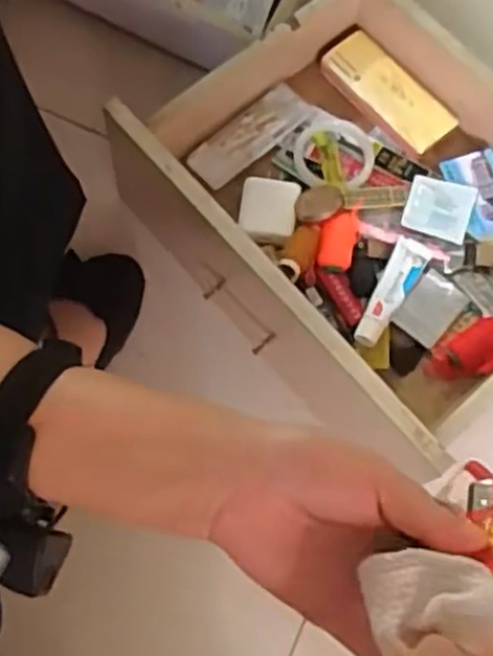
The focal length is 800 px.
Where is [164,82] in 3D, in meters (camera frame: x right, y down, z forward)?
(-0.087, -0.262, 0.840)

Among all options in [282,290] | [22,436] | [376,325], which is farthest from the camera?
[376,325]

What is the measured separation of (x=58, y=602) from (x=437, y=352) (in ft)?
1.318

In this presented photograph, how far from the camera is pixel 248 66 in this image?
73.4 cm

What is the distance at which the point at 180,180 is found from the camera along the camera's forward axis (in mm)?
641

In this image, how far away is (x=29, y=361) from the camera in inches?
14.49

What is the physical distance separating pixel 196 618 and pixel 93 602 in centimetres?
10.2

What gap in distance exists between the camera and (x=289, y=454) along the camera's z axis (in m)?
0.343

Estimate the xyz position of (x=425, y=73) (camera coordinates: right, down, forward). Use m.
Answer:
(0.177, -0.253, 0.795)

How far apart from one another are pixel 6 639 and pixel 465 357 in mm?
462

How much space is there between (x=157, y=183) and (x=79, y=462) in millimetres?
369

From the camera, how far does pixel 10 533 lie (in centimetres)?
36.0

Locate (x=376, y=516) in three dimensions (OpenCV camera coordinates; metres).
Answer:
(0.055, 0.080, 0.345)

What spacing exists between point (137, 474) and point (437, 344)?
447 millimetres

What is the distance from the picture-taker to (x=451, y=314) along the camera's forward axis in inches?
28.89

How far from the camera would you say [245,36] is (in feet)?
2.525

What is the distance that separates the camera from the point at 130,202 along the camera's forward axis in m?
0.745

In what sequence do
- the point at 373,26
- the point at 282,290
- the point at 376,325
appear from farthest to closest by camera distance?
the point at 373,26 → the point at 376,325 → the point at 282,290

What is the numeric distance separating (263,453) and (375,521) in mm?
56

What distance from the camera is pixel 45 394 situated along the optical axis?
0.355 metres

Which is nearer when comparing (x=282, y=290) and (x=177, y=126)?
(x=282, y=290)

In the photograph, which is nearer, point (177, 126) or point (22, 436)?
point (22, 436)

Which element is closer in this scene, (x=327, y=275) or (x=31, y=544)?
(x=31, y=544)
